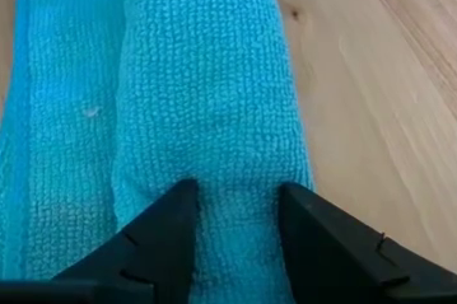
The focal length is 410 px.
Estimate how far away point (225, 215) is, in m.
0.102
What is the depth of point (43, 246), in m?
0.105
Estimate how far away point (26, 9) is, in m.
0.133
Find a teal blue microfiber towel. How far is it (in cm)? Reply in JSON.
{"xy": [152, 103], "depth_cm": 10.8}
